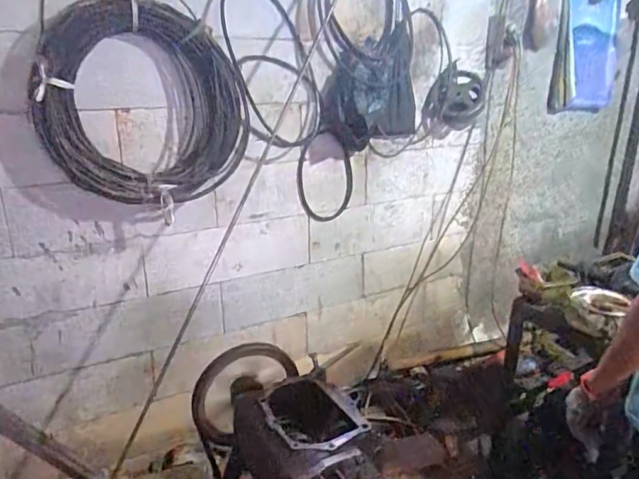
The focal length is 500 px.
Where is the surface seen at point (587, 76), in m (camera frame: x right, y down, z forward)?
(1.201, -0.732, 2.227)

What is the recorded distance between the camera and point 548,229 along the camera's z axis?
7.926 ft

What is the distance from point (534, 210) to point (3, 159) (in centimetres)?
212.5

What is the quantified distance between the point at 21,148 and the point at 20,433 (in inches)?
34.73

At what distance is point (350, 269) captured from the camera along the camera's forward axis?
1.945m

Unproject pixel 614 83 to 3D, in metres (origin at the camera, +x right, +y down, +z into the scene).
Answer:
(1.384, -0.730, 2.327)

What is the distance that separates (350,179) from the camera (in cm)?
181.1

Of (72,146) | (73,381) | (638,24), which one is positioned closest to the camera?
(72,146)

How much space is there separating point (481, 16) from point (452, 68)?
0.745 feet

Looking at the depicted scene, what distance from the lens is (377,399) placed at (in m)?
2.113

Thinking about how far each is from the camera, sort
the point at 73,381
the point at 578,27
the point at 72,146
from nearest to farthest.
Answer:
the point at 72,146, the point at 73,381, the point at 578,27

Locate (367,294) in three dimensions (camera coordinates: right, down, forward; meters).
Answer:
(0.193, 0.221, 1.995)

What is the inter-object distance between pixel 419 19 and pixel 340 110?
0.435 metres

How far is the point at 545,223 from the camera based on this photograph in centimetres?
240.0

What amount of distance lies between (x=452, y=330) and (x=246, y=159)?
127.6cm

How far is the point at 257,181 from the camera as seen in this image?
1.591 metres

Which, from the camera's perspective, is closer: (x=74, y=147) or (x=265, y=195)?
(x=74, y=147)

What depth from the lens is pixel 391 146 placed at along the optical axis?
1.825 metres

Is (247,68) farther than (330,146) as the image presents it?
No

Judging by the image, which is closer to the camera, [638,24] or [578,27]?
[578,27]

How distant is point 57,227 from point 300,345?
0.950 meters

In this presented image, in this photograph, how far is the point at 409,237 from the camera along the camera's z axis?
6.565 feet

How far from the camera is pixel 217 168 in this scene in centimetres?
143.1
